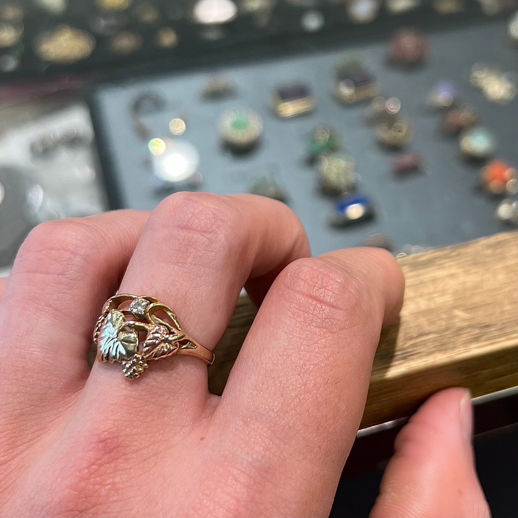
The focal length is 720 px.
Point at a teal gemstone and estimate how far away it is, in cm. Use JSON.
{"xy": [478, 142], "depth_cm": 23.8}
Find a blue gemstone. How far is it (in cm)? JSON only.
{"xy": [352, 201], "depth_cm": 22.8}
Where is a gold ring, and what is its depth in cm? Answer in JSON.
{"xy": [141, 334], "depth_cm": 13.2}
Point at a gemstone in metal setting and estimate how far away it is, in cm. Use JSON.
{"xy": [352, 210], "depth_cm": 22.7}
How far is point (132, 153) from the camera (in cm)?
24.0
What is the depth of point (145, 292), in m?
0.132
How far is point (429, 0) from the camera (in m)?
0.265
